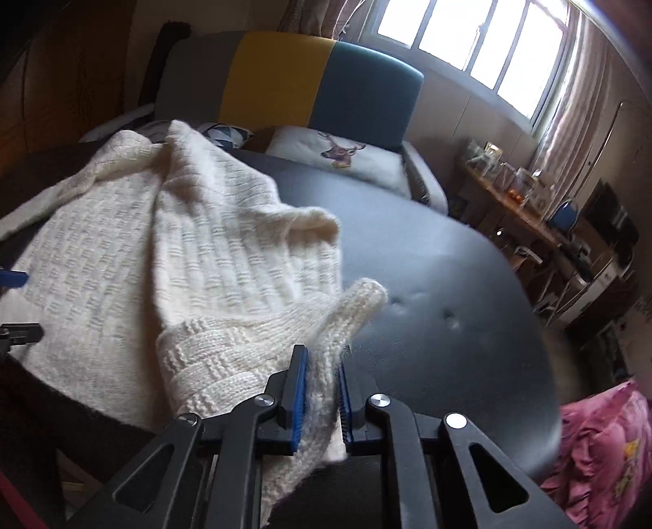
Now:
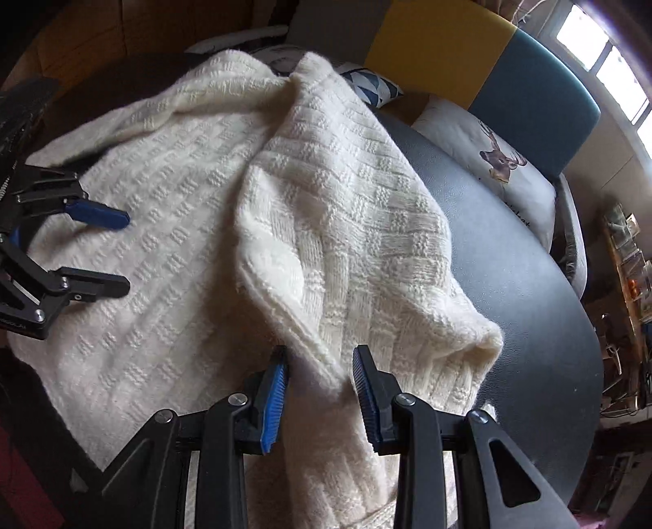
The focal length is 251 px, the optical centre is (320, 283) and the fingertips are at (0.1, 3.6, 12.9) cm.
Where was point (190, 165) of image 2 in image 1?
[119, 204]
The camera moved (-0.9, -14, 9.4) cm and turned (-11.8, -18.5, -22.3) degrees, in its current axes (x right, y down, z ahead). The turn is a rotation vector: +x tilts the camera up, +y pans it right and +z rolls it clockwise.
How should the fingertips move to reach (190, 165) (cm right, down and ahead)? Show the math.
Same point in image 1: (119, 204)
Lens distortion: too large to triangulate
Estimated depth ~ 17.7 cm
Right of the camera ~ -11.2 cm
Down from the camera ~ -10.2 cm
Offset = (right, down, depth) - fingertips = (-11.2, -10.2, 17.7) - (0.1, 3.6, 12.9) = (-11.3, -13.8, 4.8) cm
Between the fingers? no
